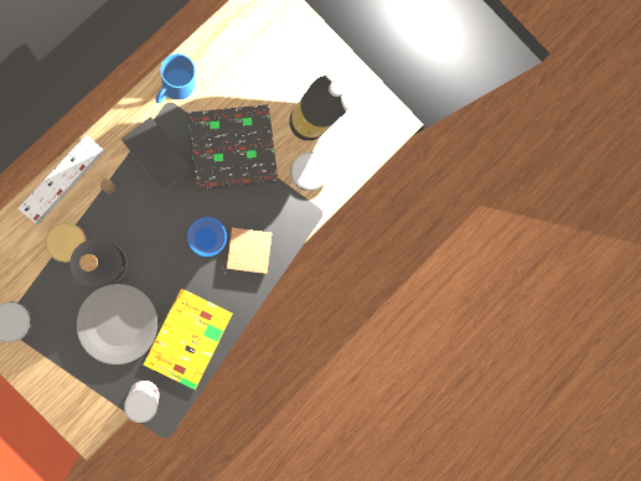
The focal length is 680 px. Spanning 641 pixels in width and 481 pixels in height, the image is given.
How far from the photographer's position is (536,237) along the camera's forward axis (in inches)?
98.97

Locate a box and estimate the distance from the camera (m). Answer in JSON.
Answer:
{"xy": [61, 180], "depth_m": 1.422}

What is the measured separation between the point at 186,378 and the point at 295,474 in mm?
977

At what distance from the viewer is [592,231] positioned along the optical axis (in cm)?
255.7

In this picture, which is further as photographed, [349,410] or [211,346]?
[349,410]

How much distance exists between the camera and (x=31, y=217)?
4.616 ft

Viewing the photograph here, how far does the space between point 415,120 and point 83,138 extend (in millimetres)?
760

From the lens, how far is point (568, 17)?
2.574m

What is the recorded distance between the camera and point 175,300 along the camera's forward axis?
4.875 feet

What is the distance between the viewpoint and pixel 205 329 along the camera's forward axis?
4.907 feet

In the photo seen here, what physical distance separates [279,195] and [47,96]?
34.03 inches

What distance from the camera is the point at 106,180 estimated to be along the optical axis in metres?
1.416

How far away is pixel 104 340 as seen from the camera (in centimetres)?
146.1

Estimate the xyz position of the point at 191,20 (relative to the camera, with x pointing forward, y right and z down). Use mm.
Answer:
(2298, -441, -755)

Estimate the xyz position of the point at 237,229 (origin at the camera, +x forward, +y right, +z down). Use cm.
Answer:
(149.9, -18.3, -2.3)

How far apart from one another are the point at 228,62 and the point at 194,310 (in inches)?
22.35

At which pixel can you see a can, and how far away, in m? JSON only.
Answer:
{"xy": [309, 171], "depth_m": 1.535}

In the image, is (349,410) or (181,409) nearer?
(181,409)

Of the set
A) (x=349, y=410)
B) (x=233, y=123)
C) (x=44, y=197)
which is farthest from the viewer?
(x=349, y=410)

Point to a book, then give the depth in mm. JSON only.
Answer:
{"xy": [187, 339], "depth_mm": 1487}
